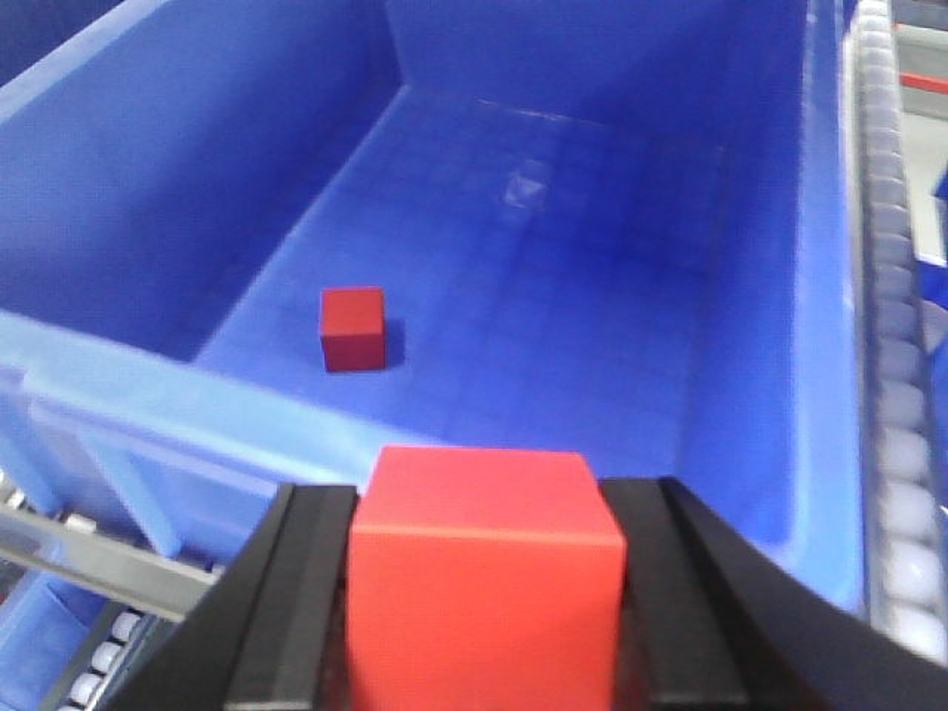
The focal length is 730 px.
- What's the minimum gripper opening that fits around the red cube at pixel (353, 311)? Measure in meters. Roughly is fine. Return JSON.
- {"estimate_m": 0.04}
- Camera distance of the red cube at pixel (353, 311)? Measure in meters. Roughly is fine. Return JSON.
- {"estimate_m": 0.42}
